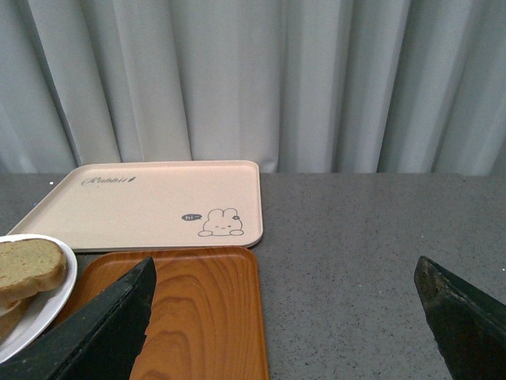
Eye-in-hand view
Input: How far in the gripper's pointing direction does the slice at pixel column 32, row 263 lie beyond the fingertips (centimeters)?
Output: Around 18.5 cm to go.
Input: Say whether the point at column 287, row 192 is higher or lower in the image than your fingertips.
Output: The point at column 287, row 192 is higher in the image.
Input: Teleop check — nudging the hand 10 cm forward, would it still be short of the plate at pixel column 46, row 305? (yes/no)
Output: yes
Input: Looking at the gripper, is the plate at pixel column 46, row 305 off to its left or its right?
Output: left
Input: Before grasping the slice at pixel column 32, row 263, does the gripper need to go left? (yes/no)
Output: yes
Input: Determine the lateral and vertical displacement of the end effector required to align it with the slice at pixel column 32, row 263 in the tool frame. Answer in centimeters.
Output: Move 25.5 cm to the left and 17.2 cm down.
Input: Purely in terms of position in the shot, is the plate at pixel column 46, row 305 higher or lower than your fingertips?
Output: The plate at pixel column 46, row 305 is lower in the shot.
